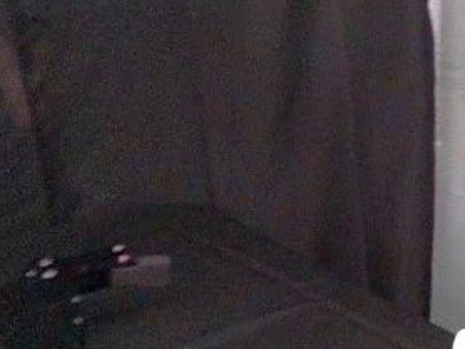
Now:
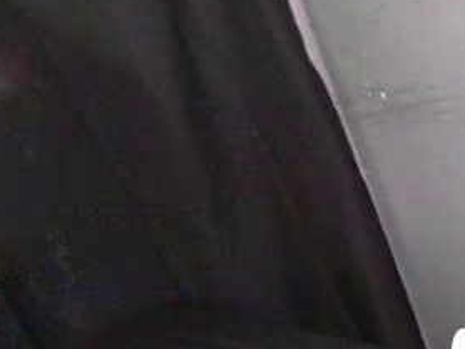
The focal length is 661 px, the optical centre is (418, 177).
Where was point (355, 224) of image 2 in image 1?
[410, 192]
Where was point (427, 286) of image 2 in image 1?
[454, 278]
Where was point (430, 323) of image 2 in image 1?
[447, 316]
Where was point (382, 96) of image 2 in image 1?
out of view
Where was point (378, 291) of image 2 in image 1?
[406, 266]
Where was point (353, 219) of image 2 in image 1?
[410, 186]
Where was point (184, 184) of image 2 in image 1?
[257, 89]
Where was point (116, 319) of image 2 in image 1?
[137, 203]
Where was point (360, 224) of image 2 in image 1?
[415, 193]
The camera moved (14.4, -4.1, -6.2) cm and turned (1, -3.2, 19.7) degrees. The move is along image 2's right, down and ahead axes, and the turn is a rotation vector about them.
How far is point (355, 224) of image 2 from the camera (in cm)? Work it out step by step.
Same point in image 1: (410, 192)
Lens distortion: small
Corrected for the turn = (410, 192) rotated by (-1, 3.2, -19.7) degrees = (454, 199)
Parallax in x = 454 - 355 = 99 px
Pixels from centre = 454 - 418 = 36 px
Depth = (focal length * move right - pixels from centre * move ahead) / parallax = (661 * 14.4 - 36 * (-6.2)) / 99 = (9518.4 - (-223.2)) / 99 = 9741.6 / 99 = 98.4 cm
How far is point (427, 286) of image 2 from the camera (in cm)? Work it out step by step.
Same point in image 1: (454, 278)
Lens distortion: small
Corrected for the turn = (454, 278) rotated by (-1, 3.2, -19.7) degrees = (525, 266)
Parallax in x = 525 - 427 = 98 px
Pixels from centre = 525 - 418 = 107 px
Depth = (focal length * move right - pixels from centre * move ahead) / parallax = (661 * 14.4 - 107 * (-6.2)) / 98 = (9518.4 - (-663.4)) / 98 = 10181.8 / 98 = 103.9 cm
